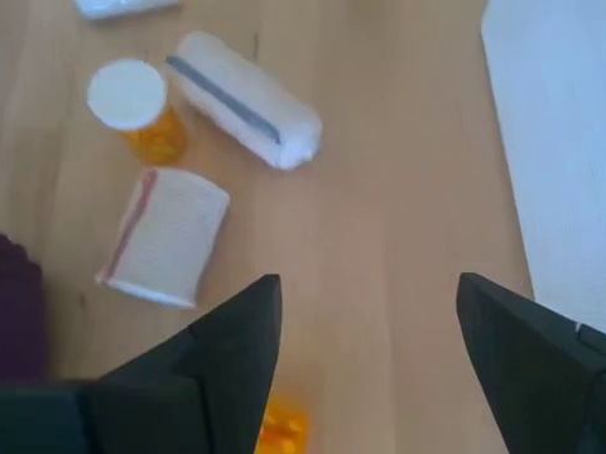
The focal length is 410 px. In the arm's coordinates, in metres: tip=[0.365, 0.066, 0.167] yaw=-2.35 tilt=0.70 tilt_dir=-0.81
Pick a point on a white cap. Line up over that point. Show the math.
White cap: pixel (128, 88)
Spot straight below the gripper: (348, 341)
Error right in the image ≈ -0.134 m
Error up in the image ≈ 0.137 m
Image right, in the arm's axes = (cos(yaw), sin(yaw)) = (cos(-2.35), sin(-2.35)) = (-0.703, -0.711)
Image up, in the arm's axes = (-sin(yaw), cos(yaw)) = (0.711, -0.703)
Move = error right × image right + error up × image up = -0.134 × (-0.703, -0.711) + 0.137 × (0.711, -0.703) = (0.192, -0.001) m
Target = tip + move = (0.365, 0.066) + (0.192, -0.001) = (0.557, 0.065) m
Length of the move = √(0.192² + (-0.001)²) = 0.192 m
Lined up to begin with (within 0.02 m)? 0.192 ≥ 0.02, so no
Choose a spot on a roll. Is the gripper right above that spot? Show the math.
Roll: pixel (229, 87)
Spot straight below the gripper: (348, 341)
Error right in the image ≈ -0.081 m
Error up in the image ≈ 0.157 m
Image right, in the arm's axes = (cos(yaw), sin(yaw)) = (cos(-2.35), sin(-2.35)) = (-0.703, -0.711)
Image up, in the arm's axes = (-sin(yaw), cos(yaw)) = (0.711, -0.703)
Move = error right × image right + error up × image up = -0.081 × (-0.703, -0.711) + 0.157 × (0.711, -0.703) = (0.169, -0.053) m
Target = tip + move = (0.365, 0.066) + (0.169, -0.053) = (0.534, 0.013) m
Length of the move = √(0.169² + (-0.053)²) = 0.177 m
Lined up (within 0.02 m)? 0.177 ≥ 0.02, so no
